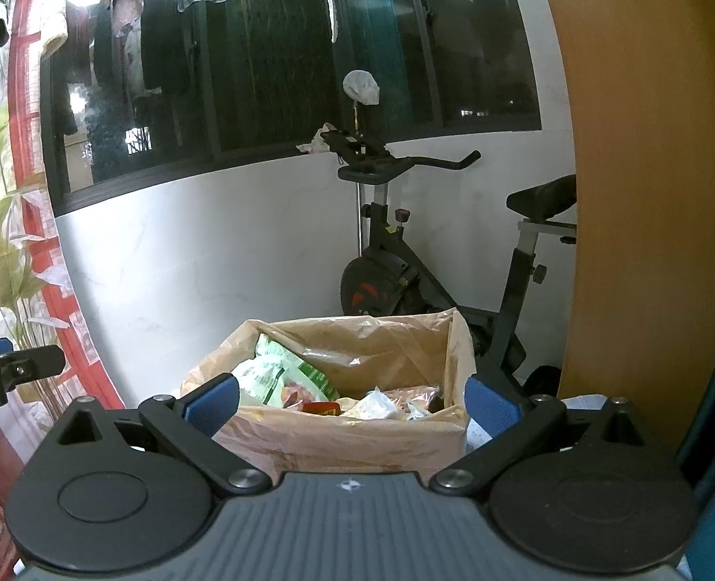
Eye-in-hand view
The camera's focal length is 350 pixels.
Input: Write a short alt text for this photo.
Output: A robot gripper with blue pads faces an open brown container of packages, with an exercise bike by the wall behind it.
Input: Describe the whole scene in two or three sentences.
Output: A black and grey gripper with blue pads reaches in from the bottom of the view, in front of an open brown container holding plastic packages, one of them green and white. Behind it, a black exercise bike stands against a white wall below a row of dark-framed windows. A brown wood-like panel stands on the right, and a red and white patterned cloth hangs on the left.
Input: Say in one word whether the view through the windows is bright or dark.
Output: Dark
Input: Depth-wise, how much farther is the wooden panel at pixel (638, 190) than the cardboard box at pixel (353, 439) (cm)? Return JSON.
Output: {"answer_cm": 11.0}
